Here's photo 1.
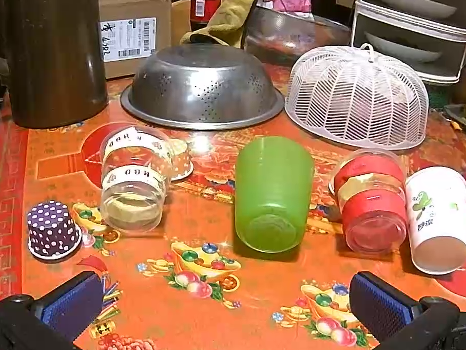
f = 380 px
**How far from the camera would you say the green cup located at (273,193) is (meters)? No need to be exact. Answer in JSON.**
{"value_m": 0.29}

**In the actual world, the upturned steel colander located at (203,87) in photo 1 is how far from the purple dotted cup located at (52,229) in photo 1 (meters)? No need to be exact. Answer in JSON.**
{"value_m": 0.29}

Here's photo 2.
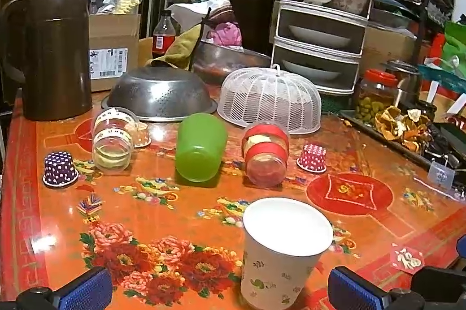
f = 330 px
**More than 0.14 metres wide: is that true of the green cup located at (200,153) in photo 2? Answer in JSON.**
{"value": false}

